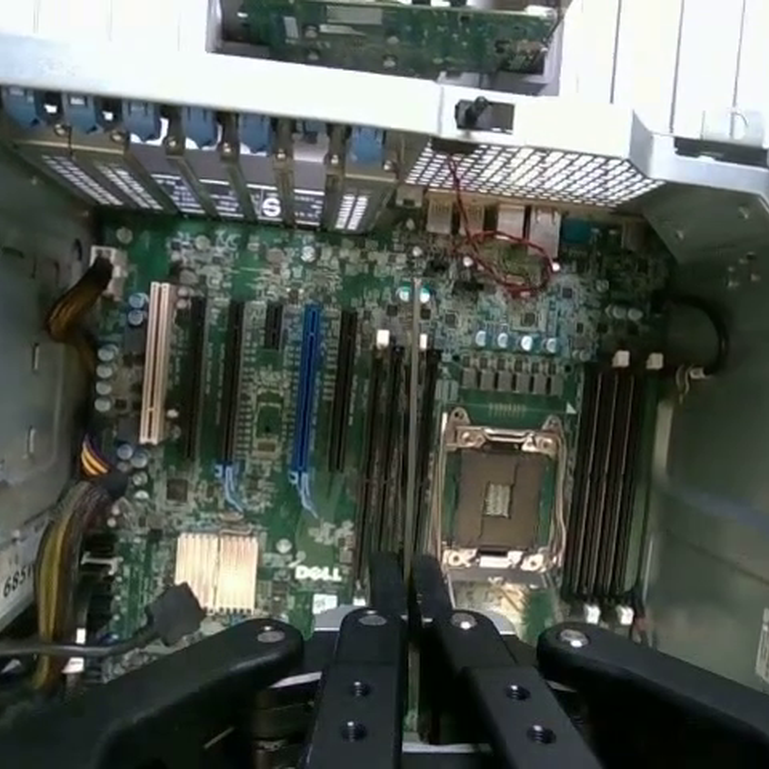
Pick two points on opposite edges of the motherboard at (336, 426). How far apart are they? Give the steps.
Physical size ≈ 27.3 cm
Endpoints: (93, 425), (575, 427)
Size in pixels = √((575 - 93)² + (427 - 425)²) = 482 px
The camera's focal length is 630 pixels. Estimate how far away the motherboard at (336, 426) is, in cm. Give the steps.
Depth = focal length × physical size / size in pixels = 630 × 27.3 / 482 = 35.7 cm
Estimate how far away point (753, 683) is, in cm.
28.6
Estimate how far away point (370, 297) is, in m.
0.354
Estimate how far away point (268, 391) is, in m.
0.352
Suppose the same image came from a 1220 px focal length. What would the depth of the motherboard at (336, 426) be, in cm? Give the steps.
Depth = focal length × physical size / size in pixels = 1220 × 27.3 / 482 = 69.1 cm
